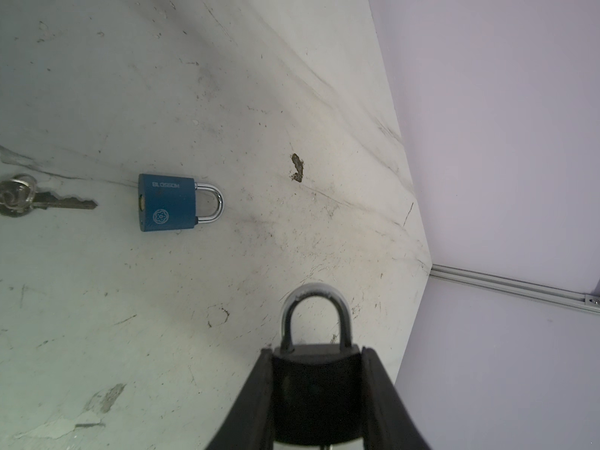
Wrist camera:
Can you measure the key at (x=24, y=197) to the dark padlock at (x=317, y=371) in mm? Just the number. 181
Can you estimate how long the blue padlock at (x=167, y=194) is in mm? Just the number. 65
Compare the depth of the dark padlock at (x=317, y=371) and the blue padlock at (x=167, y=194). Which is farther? blue padlock
